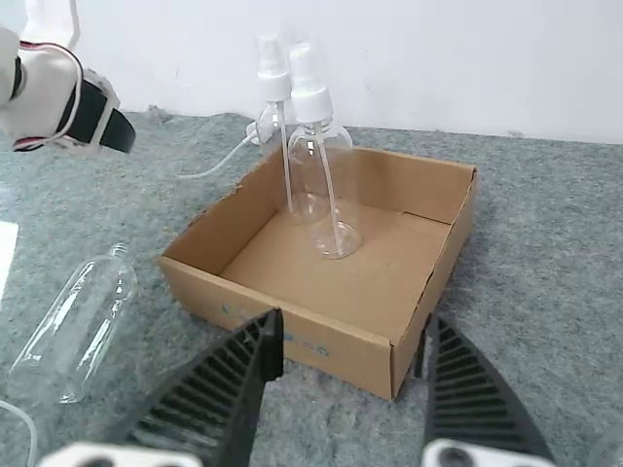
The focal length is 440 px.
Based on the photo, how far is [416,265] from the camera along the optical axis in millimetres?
392

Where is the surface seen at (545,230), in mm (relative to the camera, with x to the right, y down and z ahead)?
(199, -4, 388)

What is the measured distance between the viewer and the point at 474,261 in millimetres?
372

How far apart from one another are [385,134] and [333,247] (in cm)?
22.3

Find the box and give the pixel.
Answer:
(293,321)

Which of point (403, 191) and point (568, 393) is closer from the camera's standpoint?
point (568, 393)

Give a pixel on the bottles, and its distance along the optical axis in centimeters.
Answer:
(325, 176), 37.1 centimeters

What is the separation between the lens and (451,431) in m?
0.08

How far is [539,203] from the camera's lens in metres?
0.42

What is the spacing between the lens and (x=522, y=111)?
51.6cm

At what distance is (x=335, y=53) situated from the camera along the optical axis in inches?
21.32

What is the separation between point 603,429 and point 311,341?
18.3 centimetres

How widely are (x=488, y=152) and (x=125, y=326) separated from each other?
16.28 inches

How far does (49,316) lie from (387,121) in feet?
1.46

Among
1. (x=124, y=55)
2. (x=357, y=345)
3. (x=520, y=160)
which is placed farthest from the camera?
(x=124, y=55)

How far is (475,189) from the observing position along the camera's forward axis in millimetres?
373

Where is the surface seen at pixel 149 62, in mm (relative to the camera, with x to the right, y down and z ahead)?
(-250, -252, 646)

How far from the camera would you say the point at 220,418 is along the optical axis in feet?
0.28

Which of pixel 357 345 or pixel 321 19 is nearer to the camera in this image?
pixel 357 345
